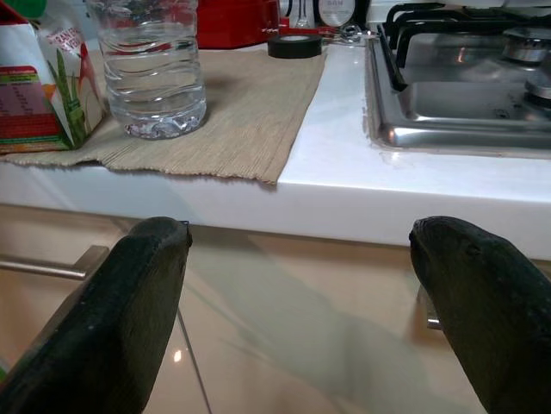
Which is the more faraway one, the spot at pixel (120, 101) or the spot at pixel (146, 354)?

The spot at pixel (120, 101).

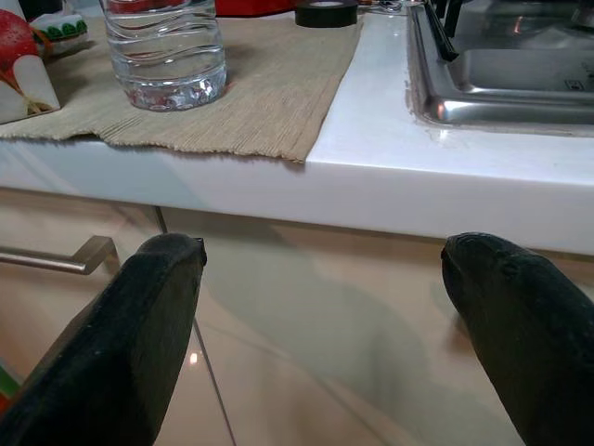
Which is the more faraway one, the spot at pixel (399, 65) or the spot at pixel (264, 163)?

The spot at pixel (399, 65).

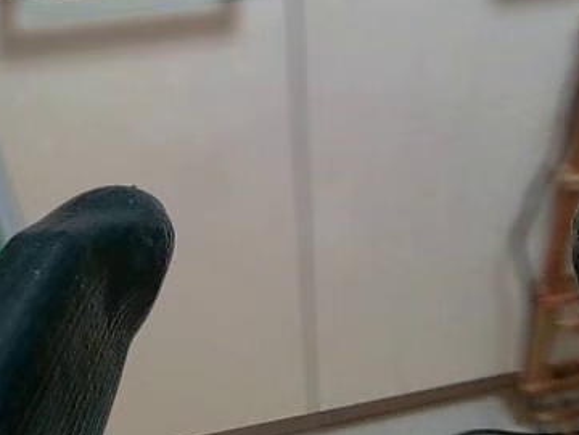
Which is the more faraway one, the spot at pixel (79, 39) or the spot at pixel (418, 131)?

The spot at pixel (418, 131).

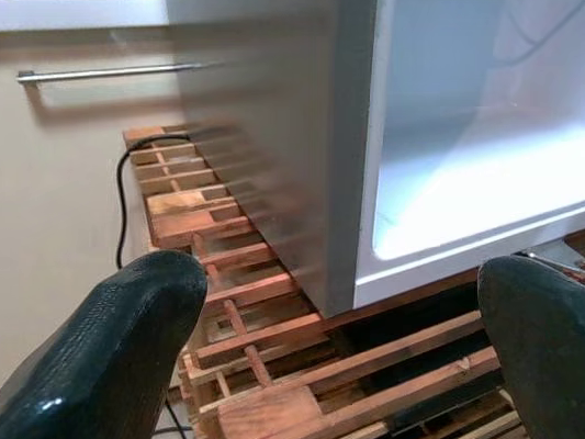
Which is the more faraway one, the spot at pixel (553, 66) or the spot at pixel (360, 117)?

The spot at pixel (553, 66).

